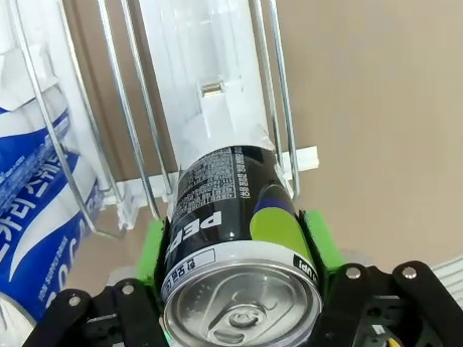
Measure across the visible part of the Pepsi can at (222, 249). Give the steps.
True size ~ 5.4 cm
Edges: (164, 249), (316, 249)
Size in the image = 316 - 164 = 152 px
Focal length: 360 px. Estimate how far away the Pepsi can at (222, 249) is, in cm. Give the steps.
Depth = focal length * true size / size in the image = 360 * 5.4 / 152 = 12.8 cm
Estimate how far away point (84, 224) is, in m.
0.20
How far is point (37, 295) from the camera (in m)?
0.13
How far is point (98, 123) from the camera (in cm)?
23.5
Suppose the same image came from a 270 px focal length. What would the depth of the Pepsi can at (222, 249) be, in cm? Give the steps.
Depth = focal length * true size / size in the image = 270 * 5.4 / 152 = 9.6 cm
